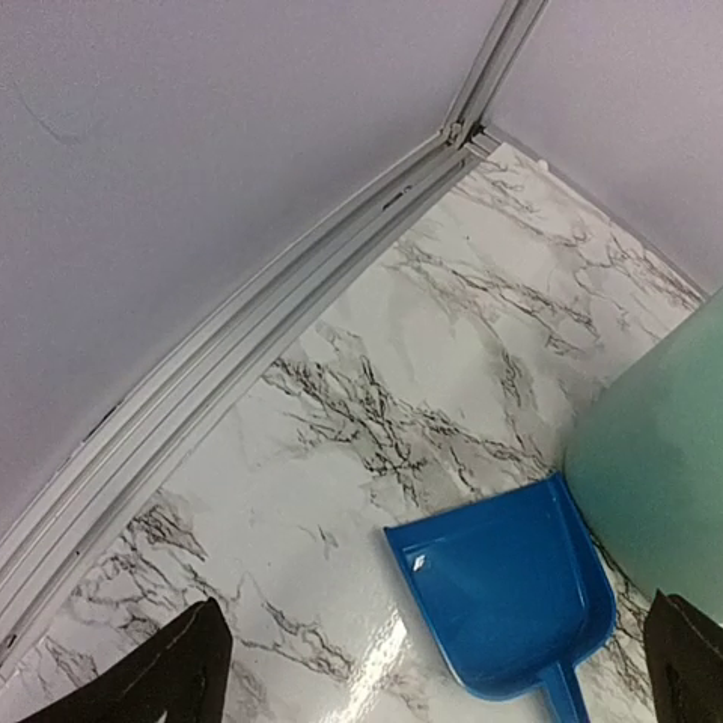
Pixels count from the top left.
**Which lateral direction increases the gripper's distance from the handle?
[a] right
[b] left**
b

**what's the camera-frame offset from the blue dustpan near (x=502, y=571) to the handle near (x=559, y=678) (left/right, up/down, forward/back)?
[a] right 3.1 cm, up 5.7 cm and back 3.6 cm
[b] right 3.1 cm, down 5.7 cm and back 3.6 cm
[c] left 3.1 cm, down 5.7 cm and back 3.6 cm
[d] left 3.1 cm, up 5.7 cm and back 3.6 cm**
b

